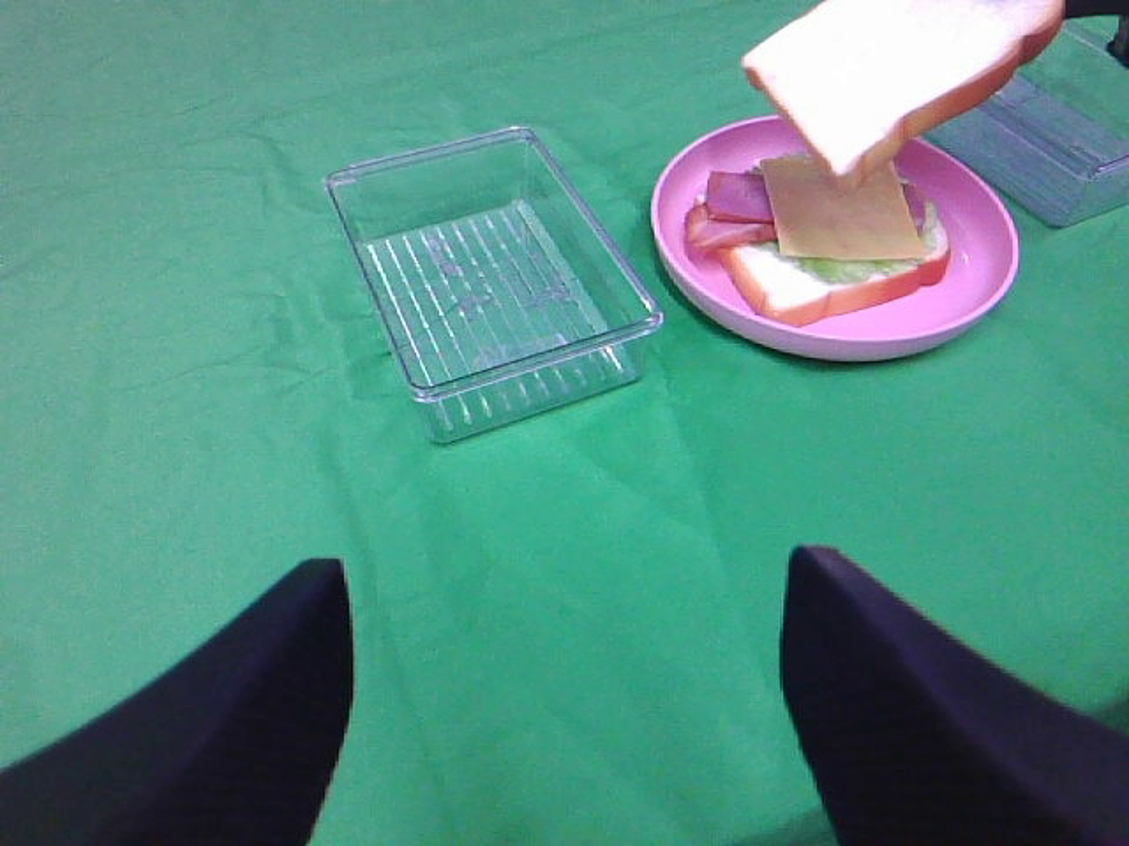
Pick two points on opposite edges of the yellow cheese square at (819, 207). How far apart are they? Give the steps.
True size ≈ 8.0 cm
Endpoints: (771, 207), (907, 207)
Size in pixels = 907 - 771 = 136 px
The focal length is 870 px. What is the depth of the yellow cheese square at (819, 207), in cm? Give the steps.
Depth = focal length × true size / size in pixels = 870 × 8.0 / 136 = 51.2 cm
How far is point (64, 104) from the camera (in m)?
0.655
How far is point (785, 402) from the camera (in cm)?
46.5
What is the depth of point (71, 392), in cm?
47.1
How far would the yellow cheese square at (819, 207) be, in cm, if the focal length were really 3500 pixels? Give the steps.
Depth = focal length × true size / size in pixels = 3500 × 8.0 / 136 = 205.9 cm
